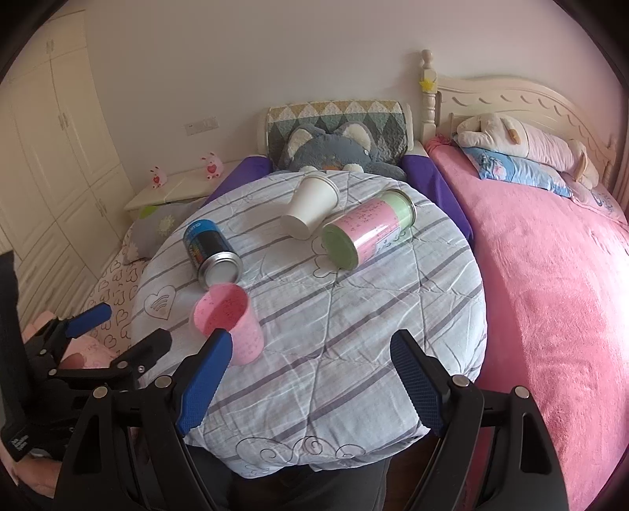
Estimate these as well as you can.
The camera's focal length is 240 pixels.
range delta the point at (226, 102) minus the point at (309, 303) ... 82.3cm
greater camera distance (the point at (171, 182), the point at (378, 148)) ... the point at (171, 182)
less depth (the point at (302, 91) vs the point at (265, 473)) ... the point at (265, 473)
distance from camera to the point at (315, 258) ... 34.2cm
